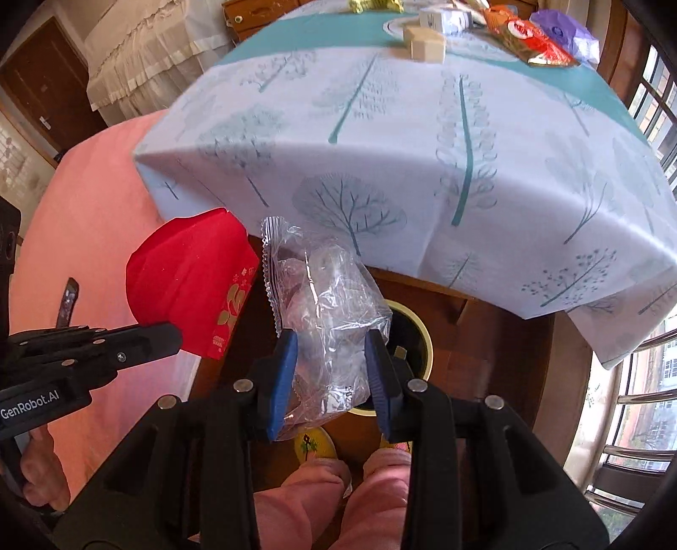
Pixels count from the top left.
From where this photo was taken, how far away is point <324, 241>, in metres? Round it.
About 0.14 metres.
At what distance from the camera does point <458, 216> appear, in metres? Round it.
About 0.16 metres.
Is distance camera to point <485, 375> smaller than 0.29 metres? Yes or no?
No.
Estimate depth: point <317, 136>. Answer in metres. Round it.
About 0.16 metres.
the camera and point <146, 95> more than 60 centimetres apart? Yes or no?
Yes.
